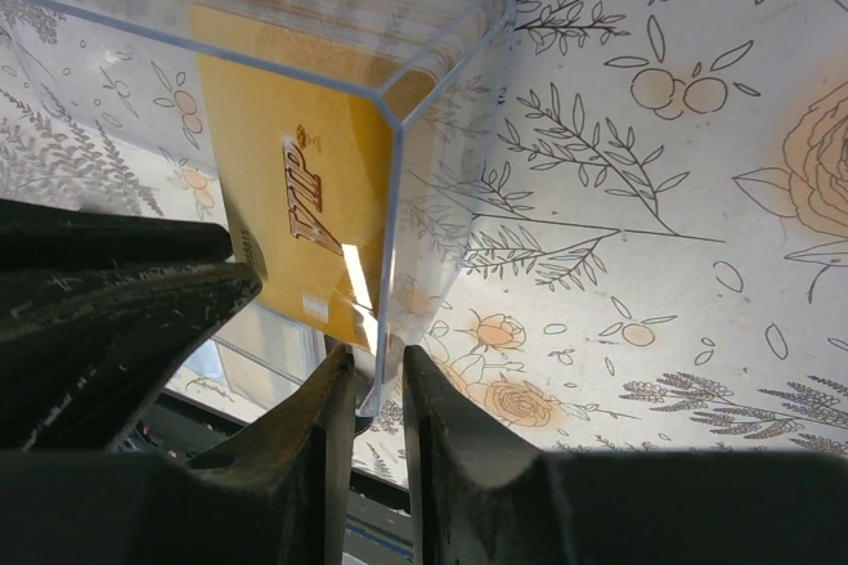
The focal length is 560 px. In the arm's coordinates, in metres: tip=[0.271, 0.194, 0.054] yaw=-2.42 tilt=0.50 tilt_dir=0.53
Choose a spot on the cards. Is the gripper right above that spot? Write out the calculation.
Cards: pixel (292, 216)
Going straight down, the gripper lands at: (379, 353)
Offset right in the picture: about -0.024 m
Offset up in the picture: about 0.036 m
Picture right, in the arm's axes = (cos(yaw), sin(yaw)) = (cos(-2.42), sin(-2.42)) = (-0.751, -0.661)
Picture up, in the arm's axes = (-sin(yaw), cos(yaw)) = (0.661, -0.751)
Move = offset right * picture right + offset up * picture up = -0.024 * (-0.751, -0.661) + 0.036 * (0.661, -0.751) = (0.042, -0.011) m
Target = tip + move = (0.271, 0.194) + (0.042, -0.011) = (0.313, 0.183) m
Distance to move = sqrt(0.042^2 + (-0.011)^2) = 0.043 m
Lined up (within 0.02 m)? 0.043 >= 0.02, so no
